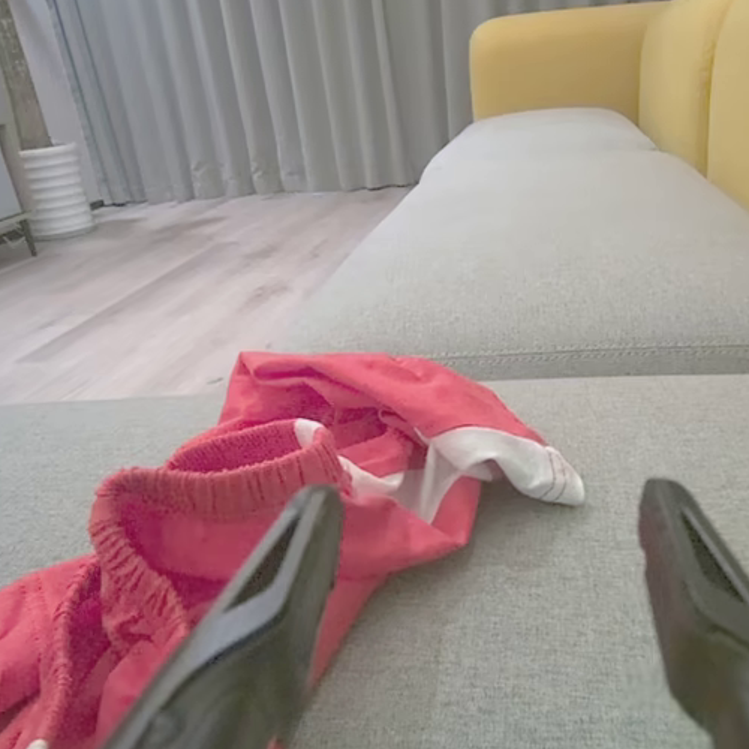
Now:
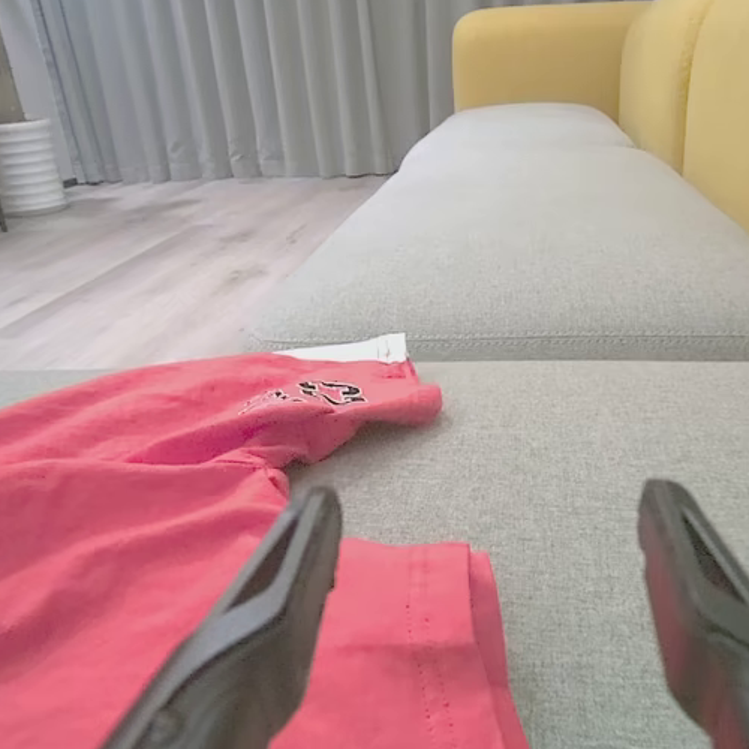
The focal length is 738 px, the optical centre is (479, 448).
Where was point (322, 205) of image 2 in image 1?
[345, 218]
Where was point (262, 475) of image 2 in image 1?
hidden
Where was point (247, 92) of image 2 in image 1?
[268, 109]
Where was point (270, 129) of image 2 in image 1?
[291, 145]
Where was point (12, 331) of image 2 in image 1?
[43, 354]
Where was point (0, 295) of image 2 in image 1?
[31, 319]
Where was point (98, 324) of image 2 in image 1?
[126, 345]
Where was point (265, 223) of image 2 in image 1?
[288, 239]
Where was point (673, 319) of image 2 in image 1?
[706, 329]
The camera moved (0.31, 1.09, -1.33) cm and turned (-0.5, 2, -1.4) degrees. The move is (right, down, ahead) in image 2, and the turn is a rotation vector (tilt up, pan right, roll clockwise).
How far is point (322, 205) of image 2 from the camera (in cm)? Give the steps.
In image 1: (345, 218)
Lens distortion: small
Corrected for the turn = (345, 218) rotated by (0.5, -2, 1.4) degrees = (324, 206)
Parallax in x = 324 - 322 = 2 px, too small to triangulate
Depth by eye: about 300.4 cm
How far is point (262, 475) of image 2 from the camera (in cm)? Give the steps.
In image 1: hidden, so can't triangulate
Depth by eye: about 28.3 cm
